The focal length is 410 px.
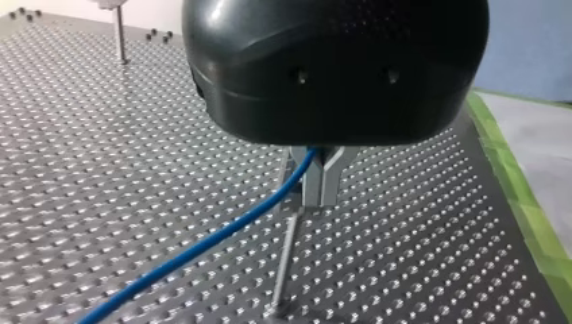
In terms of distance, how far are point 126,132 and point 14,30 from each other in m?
0.376

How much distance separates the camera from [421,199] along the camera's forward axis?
471 mm

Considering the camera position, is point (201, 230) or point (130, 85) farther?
point (130, 85)

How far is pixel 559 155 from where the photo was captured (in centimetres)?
61.3

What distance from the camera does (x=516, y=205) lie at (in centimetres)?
48.6

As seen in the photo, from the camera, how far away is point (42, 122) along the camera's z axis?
19.00 inches

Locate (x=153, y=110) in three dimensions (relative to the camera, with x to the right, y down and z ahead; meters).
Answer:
(-0.181, -0.085, 0.542)

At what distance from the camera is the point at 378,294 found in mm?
350

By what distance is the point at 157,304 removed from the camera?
12.36 inches

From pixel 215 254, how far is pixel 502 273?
0.893 feet

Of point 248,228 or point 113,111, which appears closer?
point 248,228

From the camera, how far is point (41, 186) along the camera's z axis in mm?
396

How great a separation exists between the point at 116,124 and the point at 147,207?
0.160 meters

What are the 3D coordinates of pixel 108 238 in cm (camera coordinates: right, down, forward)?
(-15.8, 5.5, 35.7)

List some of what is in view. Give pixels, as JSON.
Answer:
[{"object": "single smooth blue cable", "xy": [203, 246]}]

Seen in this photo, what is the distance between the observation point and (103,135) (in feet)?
1.571

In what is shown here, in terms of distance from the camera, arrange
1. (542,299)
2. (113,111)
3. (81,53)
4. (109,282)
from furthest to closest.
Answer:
(81,53)
(113,111)
(542,299)
(109,282)
